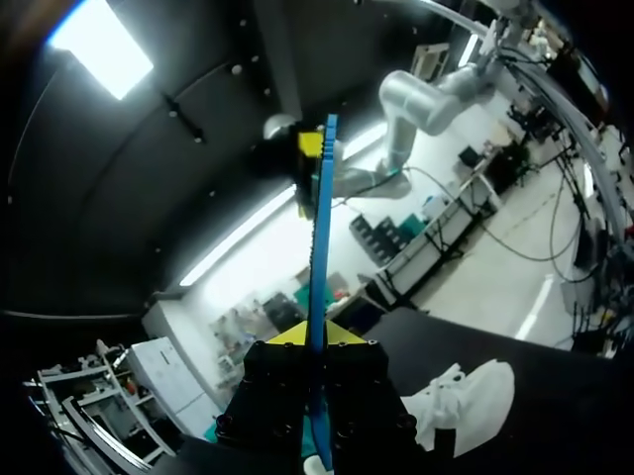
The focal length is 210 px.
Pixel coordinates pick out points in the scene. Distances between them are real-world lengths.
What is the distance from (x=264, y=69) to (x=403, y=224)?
8.698 ft

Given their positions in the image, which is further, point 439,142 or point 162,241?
point 439,142

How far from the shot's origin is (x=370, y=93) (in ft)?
10.832

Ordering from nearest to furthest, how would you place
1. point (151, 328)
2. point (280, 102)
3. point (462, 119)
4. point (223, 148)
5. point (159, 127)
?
1. point (159, 127)
2. point (280, 102)
3. point (223, 148)
4. point (151, 328)
5. point (462, 119)

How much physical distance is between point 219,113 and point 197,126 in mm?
298

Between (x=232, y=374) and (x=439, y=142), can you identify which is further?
(x=439, y=142)

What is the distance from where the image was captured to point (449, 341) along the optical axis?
14.52 inches

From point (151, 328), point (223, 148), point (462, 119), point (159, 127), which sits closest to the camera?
point (159, 127)

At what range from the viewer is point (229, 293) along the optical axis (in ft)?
10.914

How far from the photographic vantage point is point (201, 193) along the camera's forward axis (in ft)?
9.093

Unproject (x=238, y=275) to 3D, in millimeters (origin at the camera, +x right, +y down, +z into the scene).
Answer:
(-1358, 560, 3366)

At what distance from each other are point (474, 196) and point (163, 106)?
4727 mm

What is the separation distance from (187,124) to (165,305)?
2958 mm

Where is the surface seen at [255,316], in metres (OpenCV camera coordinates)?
(-1.028, 1.202, 3.175)

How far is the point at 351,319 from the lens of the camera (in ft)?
8.765

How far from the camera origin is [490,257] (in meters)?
1.822

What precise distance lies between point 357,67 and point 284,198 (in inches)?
102.00

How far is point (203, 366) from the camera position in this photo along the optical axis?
8.604 feet

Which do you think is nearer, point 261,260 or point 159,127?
point 159,127

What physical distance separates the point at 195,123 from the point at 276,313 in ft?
8.603

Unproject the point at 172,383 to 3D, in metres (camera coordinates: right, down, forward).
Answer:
(-2.028, 1.969, 1.889)

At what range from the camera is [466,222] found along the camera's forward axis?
305.1 centimetres

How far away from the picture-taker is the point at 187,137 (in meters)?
1.864
